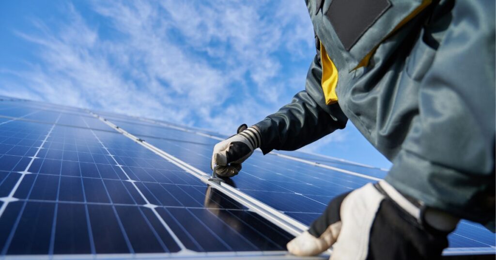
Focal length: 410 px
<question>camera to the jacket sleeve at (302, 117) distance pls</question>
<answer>106.3 cm.</answer>
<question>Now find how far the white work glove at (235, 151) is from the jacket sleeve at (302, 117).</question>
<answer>19.6 cm.</answer>
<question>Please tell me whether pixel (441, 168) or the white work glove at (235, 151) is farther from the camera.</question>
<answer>The white work glove at (235, 151).</answer>
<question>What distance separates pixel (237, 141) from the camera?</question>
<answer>102.7 cm.</answer>
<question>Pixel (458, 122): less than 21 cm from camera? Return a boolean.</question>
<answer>False</answer>
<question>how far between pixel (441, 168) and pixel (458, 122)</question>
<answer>5.9 cm.</answer>
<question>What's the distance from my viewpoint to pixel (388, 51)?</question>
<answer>66.6 cm.</answer>
